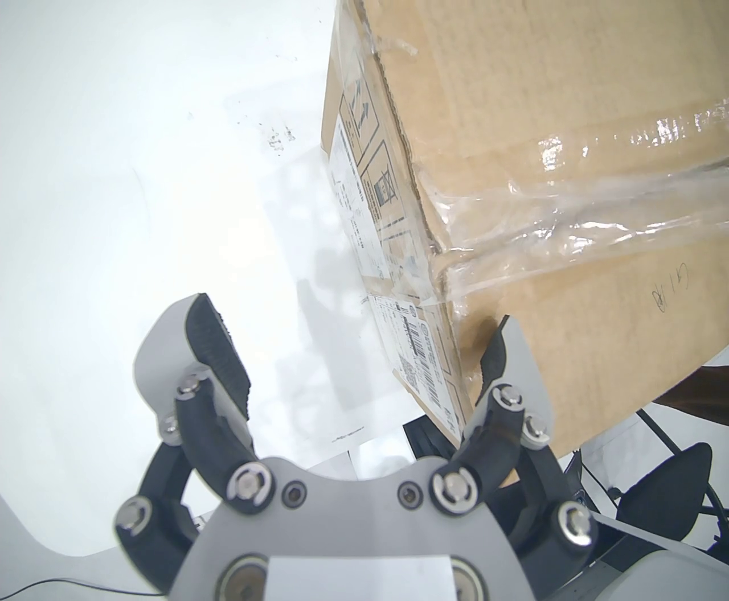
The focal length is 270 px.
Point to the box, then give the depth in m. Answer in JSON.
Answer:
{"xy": [569, 141], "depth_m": 0.115}

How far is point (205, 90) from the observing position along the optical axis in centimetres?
22.4

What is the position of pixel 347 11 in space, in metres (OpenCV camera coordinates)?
(-0.003, -0.114, 0.098)

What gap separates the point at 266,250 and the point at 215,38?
0.624 feet

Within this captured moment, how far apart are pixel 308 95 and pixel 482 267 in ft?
0.778

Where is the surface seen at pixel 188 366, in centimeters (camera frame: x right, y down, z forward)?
(-5.1, 1.9, 8.2)

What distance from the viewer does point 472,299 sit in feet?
0.386

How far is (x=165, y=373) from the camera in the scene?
0.080m

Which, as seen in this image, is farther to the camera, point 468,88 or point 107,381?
point 107,381

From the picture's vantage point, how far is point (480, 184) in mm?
110

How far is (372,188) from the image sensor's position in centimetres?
14.7

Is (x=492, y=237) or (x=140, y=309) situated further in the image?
(x=140, y=309)

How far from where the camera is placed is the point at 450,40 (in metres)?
0.099

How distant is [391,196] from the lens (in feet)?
0.412

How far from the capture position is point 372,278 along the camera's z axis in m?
0.224

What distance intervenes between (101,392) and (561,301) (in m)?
0.360

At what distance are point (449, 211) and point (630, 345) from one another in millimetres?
132

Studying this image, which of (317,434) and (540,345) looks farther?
(317,434)
